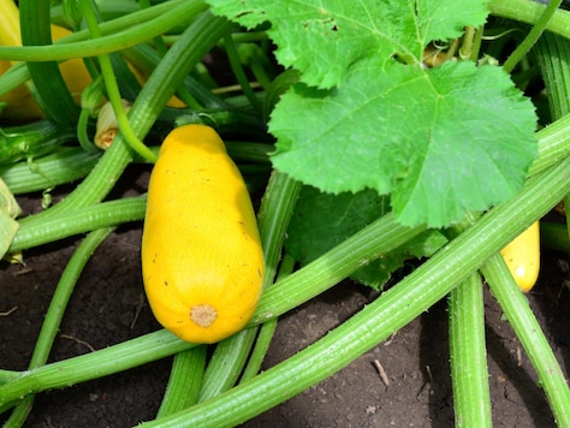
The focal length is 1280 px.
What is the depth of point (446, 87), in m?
0.969
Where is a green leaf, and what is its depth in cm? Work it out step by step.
Pixel: (411, 138)
Edges: (269, 129), (534, 143)
Size in the image = √((534 - 269)² + (143 - 129)²) = 265 px
True size ≈ 19.4 cm
Distance = focal length · true size / size in the image = 1280 · 19.4 / 265 = 93.7 cm
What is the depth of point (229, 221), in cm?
104.9
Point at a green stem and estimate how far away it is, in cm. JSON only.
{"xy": [99, 43], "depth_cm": 109.1}
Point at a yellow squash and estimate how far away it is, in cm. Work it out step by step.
Pixel: (200, 241)
Edges: (190, 125), (209, 342)
Size in the image = √((209 - 190)² + (342 - 125)²) = 218 px
True size ≈ 17.7 cm
Distance = focal length · true size / size in the image = 1280 · 17.7 / 218 = 103.9 cm
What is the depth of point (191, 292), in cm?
101.3
